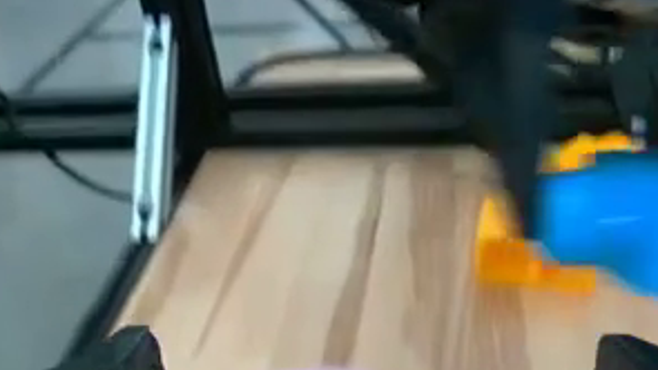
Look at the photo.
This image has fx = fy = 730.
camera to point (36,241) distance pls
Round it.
1.87 metres from the camera.
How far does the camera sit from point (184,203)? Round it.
0.51 metres.
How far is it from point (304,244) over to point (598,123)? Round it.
I'd say 0.22 metres.
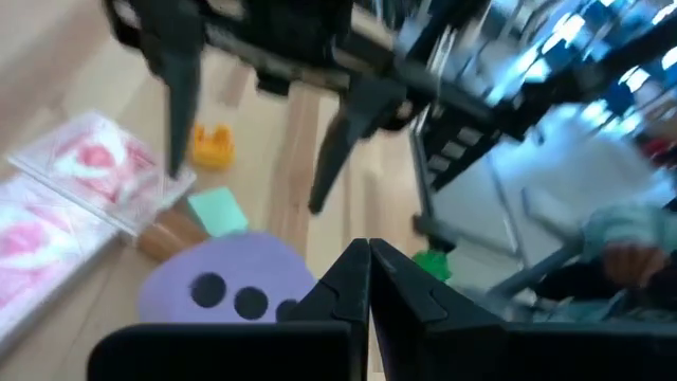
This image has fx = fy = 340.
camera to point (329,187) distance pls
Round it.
0.18 metres from the camera.
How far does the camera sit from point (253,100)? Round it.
0.37 metres.
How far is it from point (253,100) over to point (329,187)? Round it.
I'd say 0.23 metres.
